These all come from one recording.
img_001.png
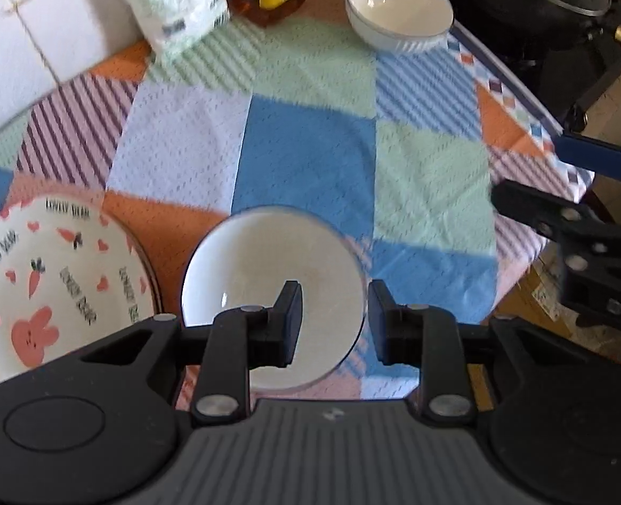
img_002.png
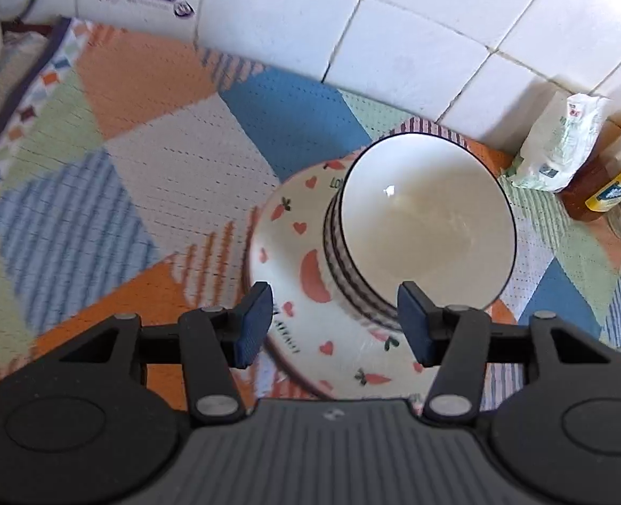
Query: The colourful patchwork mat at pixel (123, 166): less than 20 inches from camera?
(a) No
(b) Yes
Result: b
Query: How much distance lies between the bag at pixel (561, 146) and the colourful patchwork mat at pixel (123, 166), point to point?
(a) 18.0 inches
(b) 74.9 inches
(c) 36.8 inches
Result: a
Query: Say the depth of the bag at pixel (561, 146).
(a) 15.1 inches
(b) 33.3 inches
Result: a
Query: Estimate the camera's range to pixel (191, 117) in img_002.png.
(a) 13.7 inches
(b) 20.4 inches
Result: a
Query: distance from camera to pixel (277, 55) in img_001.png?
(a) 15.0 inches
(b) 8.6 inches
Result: a
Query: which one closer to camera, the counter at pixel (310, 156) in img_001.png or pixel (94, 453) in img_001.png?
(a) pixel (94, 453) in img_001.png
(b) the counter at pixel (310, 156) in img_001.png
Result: a
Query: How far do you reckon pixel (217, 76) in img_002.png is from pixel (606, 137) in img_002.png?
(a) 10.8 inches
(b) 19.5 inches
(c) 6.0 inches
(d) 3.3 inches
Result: b
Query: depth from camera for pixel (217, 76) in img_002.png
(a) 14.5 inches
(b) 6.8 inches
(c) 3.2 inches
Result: a
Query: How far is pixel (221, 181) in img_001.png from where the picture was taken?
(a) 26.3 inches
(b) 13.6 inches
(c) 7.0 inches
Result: b
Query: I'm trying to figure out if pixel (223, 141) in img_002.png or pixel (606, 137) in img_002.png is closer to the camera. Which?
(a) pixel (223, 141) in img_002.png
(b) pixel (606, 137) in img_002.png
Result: a
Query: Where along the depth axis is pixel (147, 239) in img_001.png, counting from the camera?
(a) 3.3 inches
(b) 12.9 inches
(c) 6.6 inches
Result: b
